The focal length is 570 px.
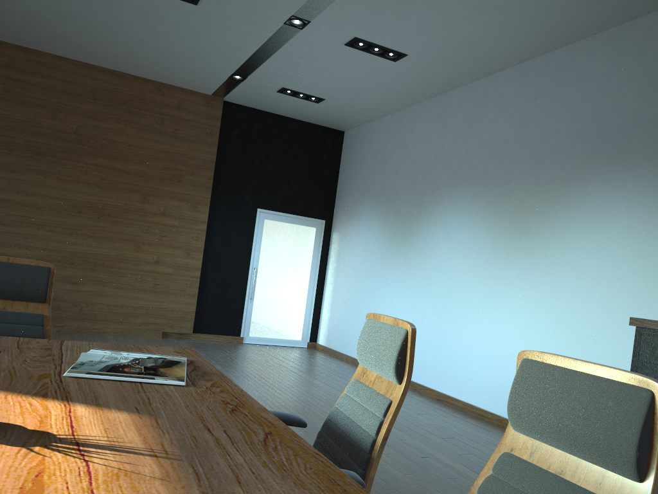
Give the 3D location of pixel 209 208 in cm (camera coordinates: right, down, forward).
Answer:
(-182, -99, 866)

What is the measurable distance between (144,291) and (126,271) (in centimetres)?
38

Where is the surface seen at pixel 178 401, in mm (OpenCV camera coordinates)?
(-461, 390, 1742)

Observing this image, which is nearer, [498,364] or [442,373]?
[498,364]

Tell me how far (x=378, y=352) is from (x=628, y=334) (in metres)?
3.33

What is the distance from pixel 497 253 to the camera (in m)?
5.94

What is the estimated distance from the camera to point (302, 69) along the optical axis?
7.00m

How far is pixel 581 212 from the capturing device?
5027mm

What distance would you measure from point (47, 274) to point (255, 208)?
6.30 metres

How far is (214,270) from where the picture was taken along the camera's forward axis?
8.85 meters

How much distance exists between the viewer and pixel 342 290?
9016mm

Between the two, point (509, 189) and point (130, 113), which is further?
point (130, 113)

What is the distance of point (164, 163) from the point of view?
8348 mm

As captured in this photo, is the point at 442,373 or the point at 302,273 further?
the point at 302,273

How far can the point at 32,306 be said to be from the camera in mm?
2851

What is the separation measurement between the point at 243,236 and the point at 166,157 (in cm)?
166

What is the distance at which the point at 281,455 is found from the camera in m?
1.36

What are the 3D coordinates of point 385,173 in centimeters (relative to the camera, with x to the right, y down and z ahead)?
(82, -144, 823)

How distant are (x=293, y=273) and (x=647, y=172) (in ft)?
19.3

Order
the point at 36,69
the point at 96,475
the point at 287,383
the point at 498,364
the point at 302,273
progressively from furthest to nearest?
1. the point at 302,273
2. the point at 36,69
3. the point at 287,383
4. the point at 498,364
5. the point at 96,475

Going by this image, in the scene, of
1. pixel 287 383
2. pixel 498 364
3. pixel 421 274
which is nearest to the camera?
pixel 498 364

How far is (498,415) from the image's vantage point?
5.62 m

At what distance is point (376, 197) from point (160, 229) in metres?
3.21
